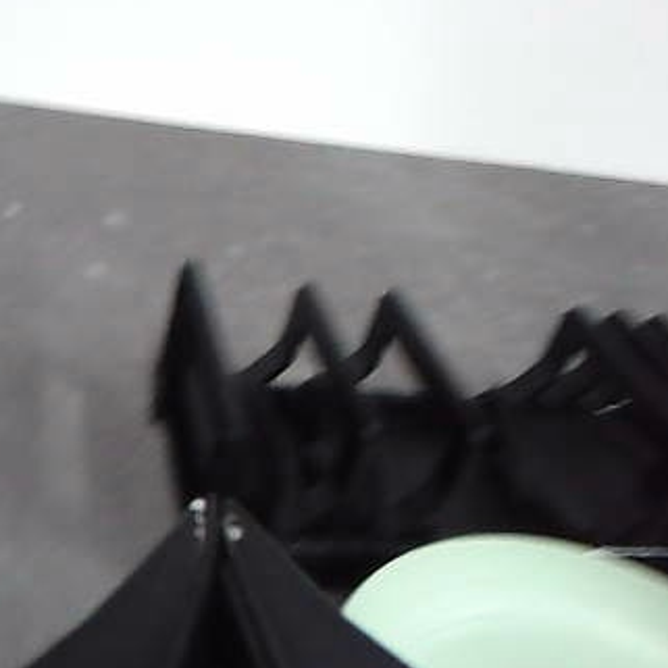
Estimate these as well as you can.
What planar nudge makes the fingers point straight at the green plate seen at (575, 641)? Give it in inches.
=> 5.5 inches right; 6.5 inches down
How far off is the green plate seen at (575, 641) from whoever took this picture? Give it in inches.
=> 14.4 inches
